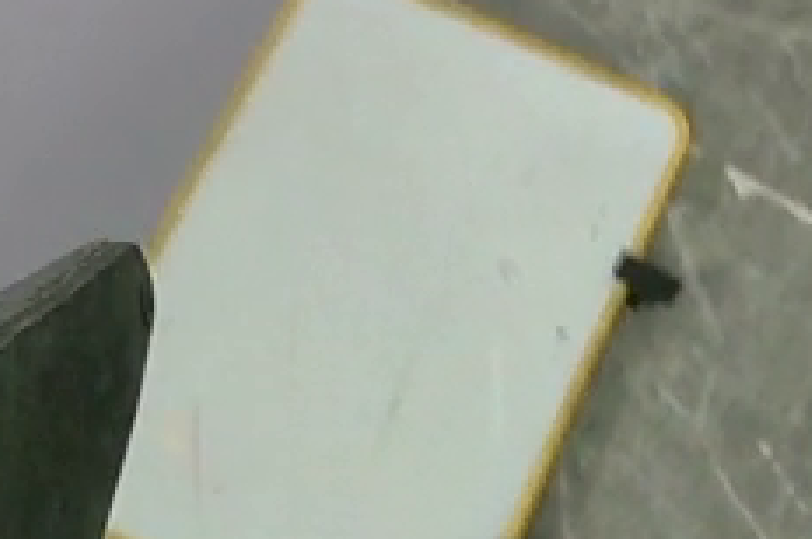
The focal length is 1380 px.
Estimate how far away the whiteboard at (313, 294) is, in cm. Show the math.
True size ≈ 20.9 cm
Edges: (162, 227), (572, 409)
Size in the image = sqrt((572 - 162)^2 + (409 - 227)^2) = 449 px
Depth = focal length * true size / size in the image = 1380 * 20.9 / 449 = 64.2 cm
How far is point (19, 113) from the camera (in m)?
0.73
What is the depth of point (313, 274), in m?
0.64
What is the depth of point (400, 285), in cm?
64.2
